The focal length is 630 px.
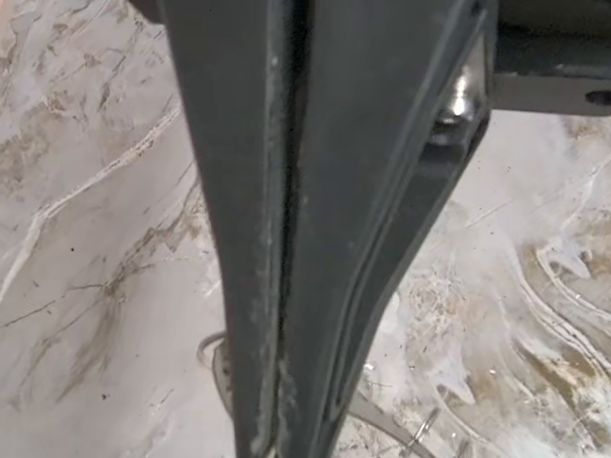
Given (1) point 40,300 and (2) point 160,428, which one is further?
(1) point 40,300

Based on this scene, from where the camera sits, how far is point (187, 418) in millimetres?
416

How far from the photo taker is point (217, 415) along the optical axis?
0.412 meters

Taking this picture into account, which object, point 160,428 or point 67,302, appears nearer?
point 160,428

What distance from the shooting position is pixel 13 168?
537mm

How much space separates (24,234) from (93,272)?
0.269ft

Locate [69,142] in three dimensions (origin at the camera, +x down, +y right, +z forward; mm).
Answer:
(-69, -205, 527)

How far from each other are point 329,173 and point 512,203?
0.340 m

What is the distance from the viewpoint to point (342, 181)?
0.283 ft

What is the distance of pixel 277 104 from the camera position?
88mm

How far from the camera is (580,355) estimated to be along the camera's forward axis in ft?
1.198

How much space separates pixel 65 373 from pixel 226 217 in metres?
0.411

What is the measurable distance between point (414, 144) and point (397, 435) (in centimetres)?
31.7

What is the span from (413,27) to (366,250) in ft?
0.092

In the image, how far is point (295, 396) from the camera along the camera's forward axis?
0.094m

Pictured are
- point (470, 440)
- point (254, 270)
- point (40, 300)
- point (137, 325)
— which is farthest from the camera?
point (40, 300)

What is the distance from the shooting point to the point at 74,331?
464 mm

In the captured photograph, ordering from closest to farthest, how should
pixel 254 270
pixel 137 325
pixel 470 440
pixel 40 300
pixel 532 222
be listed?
pixel 254 270
pixel 470 440
pixel 532 222
pixel 137 325
pixel 40 300

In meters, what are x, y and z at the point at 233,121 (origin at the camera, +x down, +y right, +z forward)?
(-0.014, -0.011, 0.089)

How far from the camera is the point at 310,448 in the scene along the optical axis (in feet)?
0.317

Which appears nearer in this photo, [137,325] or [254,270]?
[254,270]

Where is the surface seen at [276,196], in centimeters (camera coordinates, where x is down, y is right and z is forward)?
(-0.4, -0.5, 9.1)

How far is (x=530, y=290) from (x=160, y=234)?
10.14 inches
